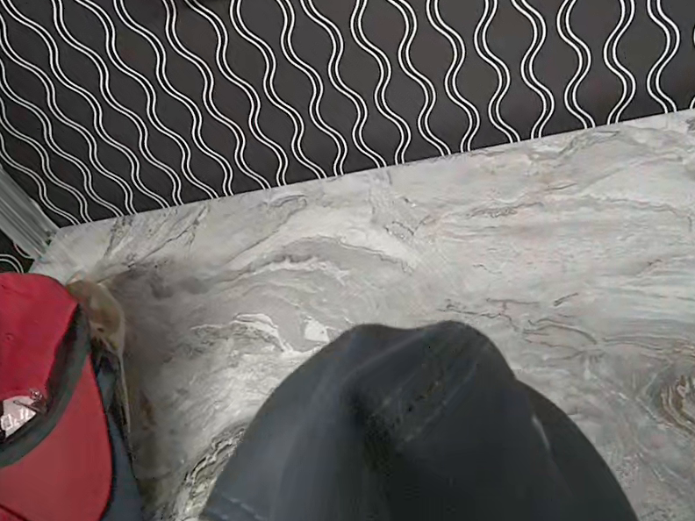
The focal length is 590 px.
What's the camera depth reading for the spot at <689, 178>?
Approx. 0.537 m
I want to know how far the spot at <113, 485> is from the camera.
Approx. 0.490 m
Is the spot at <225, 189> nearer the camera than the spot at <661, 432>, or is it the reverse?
The spot at <661, 432>
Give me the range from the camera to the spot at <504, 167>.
Approx. 0.643 m
